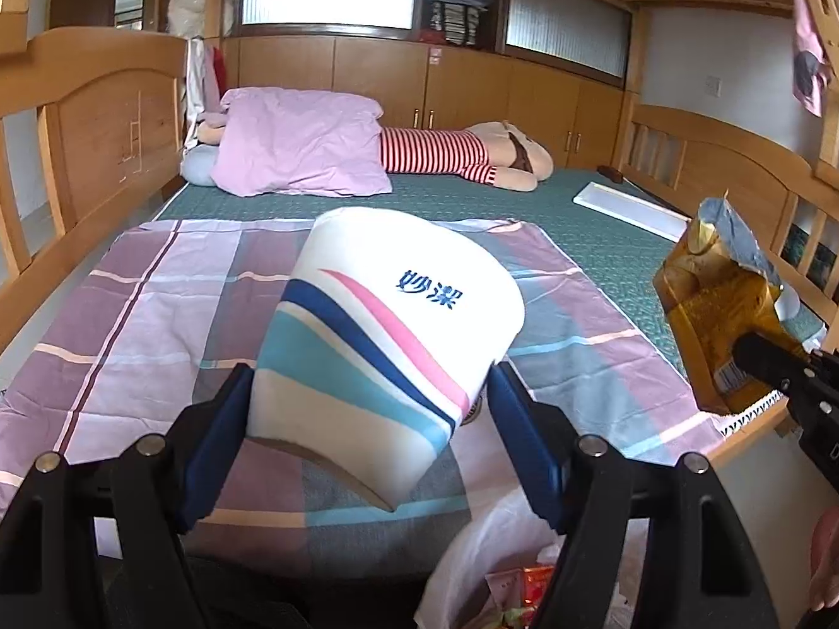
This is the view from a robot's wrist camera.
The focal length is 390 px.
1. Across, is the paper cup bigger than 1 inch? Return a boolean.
true
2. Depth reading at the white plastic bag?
11.0 inches
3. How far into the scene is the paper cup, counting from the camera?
4.0 inches
